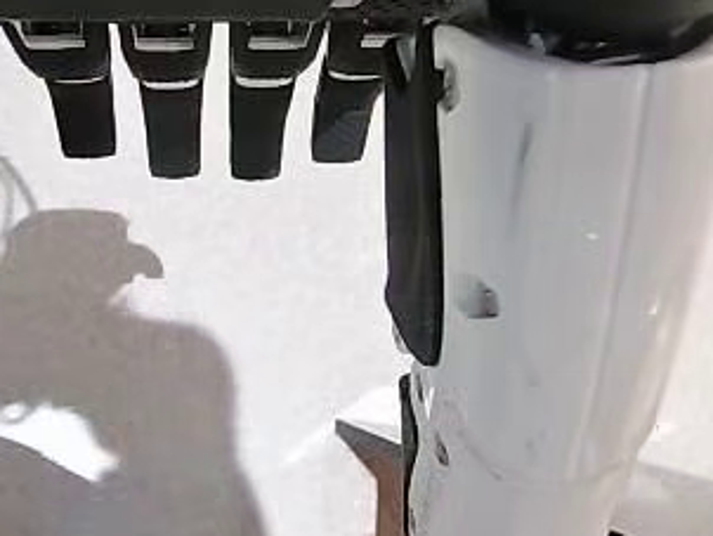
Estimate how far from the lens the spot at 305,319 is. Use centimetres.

Its depth is about 60.7 cm.

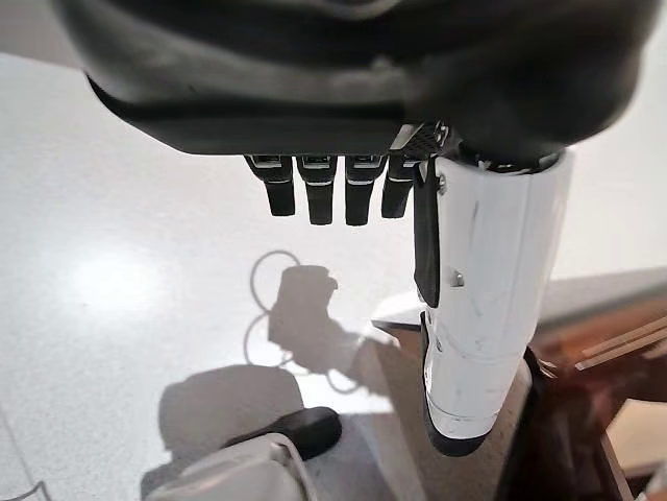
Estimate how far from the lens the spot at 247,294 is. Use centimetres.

Its depth is about 57.9 cm.

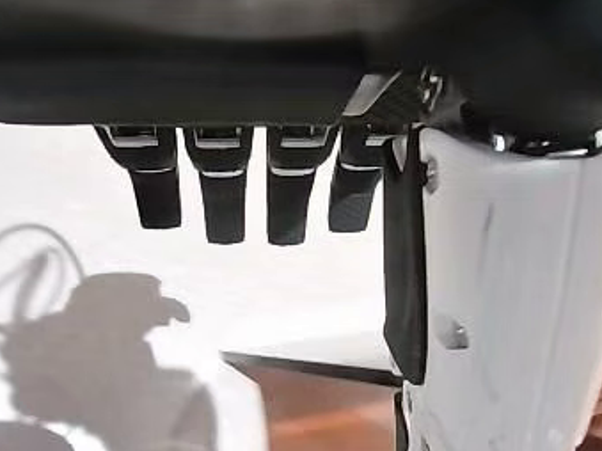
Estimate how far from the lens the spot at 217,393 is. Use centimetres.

Its depth is about 59.0 cm.

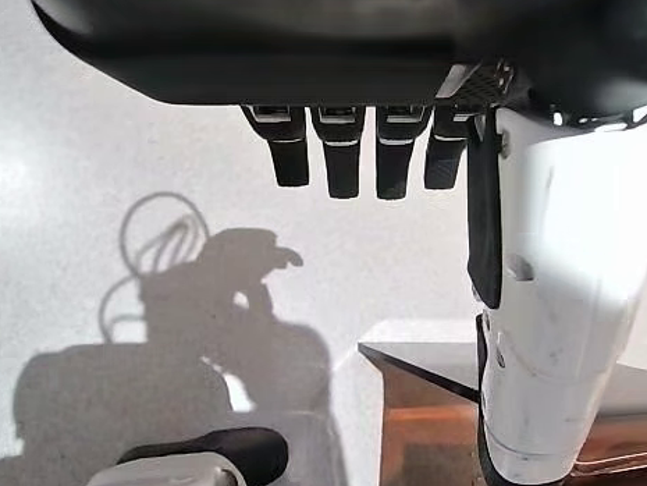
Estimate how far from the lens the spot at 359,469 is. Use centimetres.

Its depth is about 58.9 cm.

